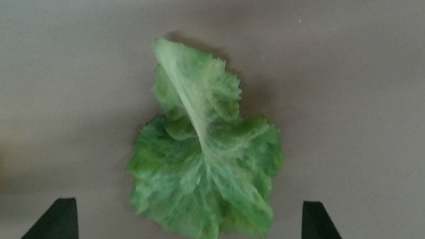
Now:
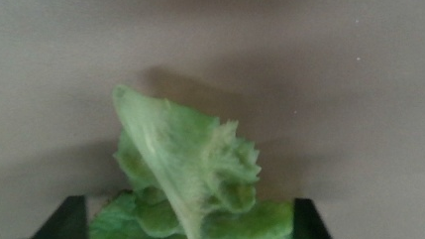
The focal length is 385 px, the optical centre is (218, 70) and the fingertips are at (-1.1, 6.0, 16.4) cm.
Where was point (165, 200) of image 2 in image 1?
[184, 114]
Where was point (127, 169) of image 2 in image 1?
[159, 96]
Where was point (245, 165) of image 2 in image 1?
[231, 88]
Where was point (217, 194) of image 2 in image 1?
[215, 108]
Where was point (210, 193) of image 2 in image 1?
[210, 106]
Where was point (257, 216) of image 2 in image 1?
[242, 126]
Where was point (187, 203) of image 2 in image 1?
[197, 111]
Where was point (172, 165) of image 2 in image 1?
[187, 84]
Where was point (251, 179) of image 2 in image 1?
[235, 98]
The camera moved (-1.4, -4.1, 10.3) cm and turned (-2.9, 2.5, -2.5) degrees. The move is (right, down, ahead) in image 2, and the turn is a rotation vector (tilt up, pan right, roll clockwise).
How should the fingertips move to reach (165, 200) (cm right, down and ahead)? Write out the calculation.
Same point in image 1: (184, 114)
Lens distortion: small
Corrected for the turn = (184, 114) rotated by (2.9, -2.5, 2.5) degrees = (166, 93)
Shift in y = 93 − 200 = -107 px
Pixels from centre = 93 − 70 = 23 px
Depth = (focal length × move down − pixels from centre × move ahead) / shift = (385 × (-4.1) − 23 × 10.3) / (-107) = (-1578.5 − 236.9) / (-107) = -1815.4 / (-107) = 17.0 cm
Right of the camera = (x − centre x) × depth / focal length = (165 − 218) × 17.0 / 385 = -2.3 cm
Down from the camera = (y − centre y) × depth / focal length = (200 − 70) × 17.0 / 385 = 5.7 cm
Offset = (right, down, depth) − fingertips = (-2.3, 5.7, 17.0) − (-1.1, 6.0, 16.4) = (-1.2, -0.3, 0.6) cm
Between the fingers? maybe
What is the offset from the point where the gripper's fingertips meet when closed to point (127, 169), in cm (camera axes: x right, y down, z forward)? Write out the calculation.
Same point in image 1: (159, 96)
Lens distortion: small
Corrected for the turn = (159, 96) rotated by (2.9, -2.5, 2.5) degrees = (141, 74)
Shift in y = 74 − 169 = -95 px
Pixels from centre = 74 − 70 = 4 px
Depth = (focal length × move down − pixels from centre × move ahead) / shift = (385 × (-4.1) − 4 × 10.3) / (-95) = (-1578.5 − 41.2) / (-95) = -1619.7 / (-95) = 17.0 cm
Right of the camera = (x − centre x) × depth / focal length = (127 − 218) × 17.0 / 385 = -4.0 cm
Down from the camera = (y − centre y) × depth / focal length = (169 − 70) × 17.0 / 385 = 4.4 cm
Offset = (right, down, depth) − fingertips = (-4.0, 4.4, 17.0) − (-1.1, 6.0, 16.4) = (-2.9, -1.6, 0.6) cm
Between the fingers? maybe
